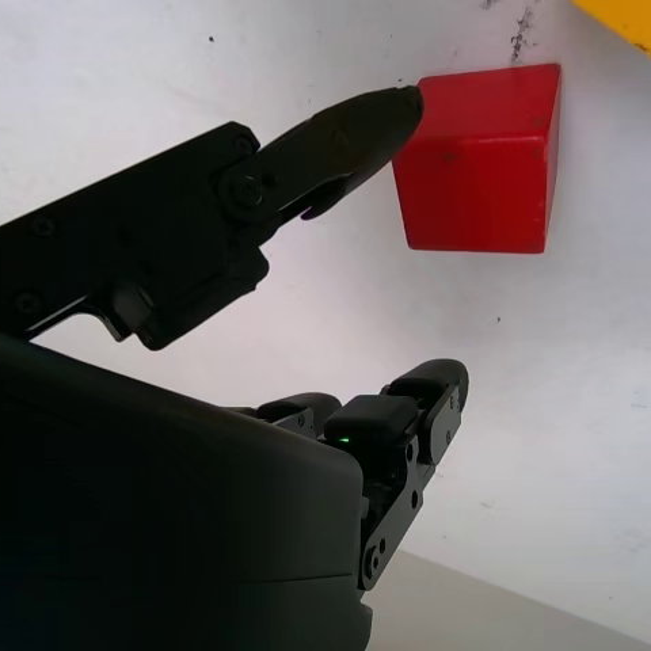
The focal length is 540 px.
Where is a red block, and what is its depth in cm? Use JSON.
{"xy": [475, 170], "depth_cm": 16.8}
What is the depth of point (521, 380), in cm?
31.8
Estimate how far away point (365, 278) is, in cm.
30.0
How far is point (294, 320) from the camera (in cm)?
35.8
